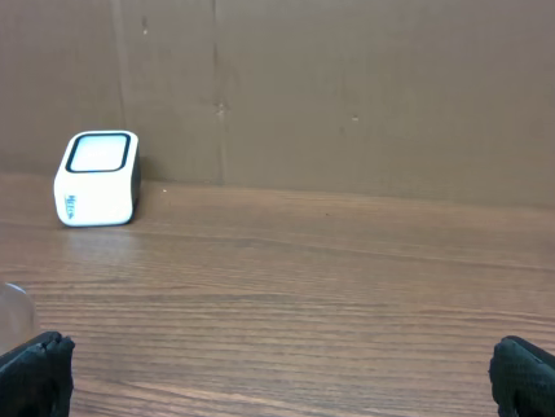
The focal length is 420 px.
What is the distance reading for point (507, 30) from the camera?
49.9 centimetres

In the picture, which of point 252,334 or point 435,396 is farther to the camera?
point 252,334

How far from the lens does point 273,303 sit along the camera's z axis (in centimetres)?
39.8

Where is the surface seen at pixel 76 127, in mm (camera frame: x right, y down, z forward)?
(-310, -125, 655)

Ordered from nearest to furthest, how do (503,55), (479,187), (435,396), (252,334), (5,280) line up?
(435,396), (252,334), (5,280), (503,55), (479,187)

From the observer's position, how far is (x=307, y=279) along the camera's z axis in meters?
0.432

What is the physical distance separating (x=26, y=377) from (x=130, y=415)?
0.804ft

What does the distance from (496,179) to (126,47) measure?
55.2 cm

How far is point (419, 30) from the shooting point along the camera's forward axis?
1.691ft

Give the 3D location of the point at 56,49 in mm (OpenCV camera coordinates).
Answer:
(-317, -228, 605)

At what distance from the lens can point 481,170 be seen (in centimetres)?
58.0

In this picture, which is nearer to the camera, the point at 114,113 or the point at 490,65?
the point at 490,65

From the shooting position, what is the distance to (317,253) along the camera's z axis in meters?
0.476

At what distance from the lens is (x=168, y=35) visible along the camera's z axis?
56.9 cm

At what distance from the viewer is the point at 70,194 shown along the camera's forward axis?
1.661ft

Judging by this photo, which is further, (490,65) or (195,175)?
(195,175)

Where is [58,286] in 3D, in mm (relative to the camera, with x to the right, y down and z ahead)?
(-214, 77, 418)

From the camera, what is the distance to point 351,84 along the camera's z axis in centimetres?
55.8

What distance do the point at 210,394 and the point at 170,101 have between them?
43.3 centimetres

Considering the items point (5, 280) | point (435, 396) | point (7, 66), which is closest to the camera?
point (435, 396)

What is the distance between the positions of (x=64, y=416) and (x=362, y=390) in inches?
10.10

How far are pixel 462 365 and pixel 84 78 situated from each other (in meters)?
0.605

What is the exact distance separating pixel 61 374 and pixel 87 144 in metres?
0.518
